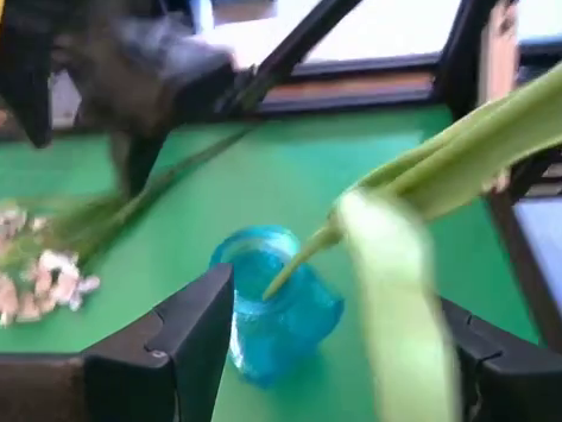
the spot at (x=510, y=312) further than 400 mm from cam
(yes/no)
No.

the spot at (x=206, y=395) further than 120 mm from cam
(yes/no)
No.

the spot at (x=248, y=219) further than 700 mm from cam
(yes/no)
No.

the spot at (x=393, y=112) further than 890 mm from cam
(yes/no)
No.

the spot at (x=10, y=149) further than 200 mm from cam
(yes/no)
Yes.

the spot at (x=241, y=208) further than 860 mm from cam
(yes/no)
No.

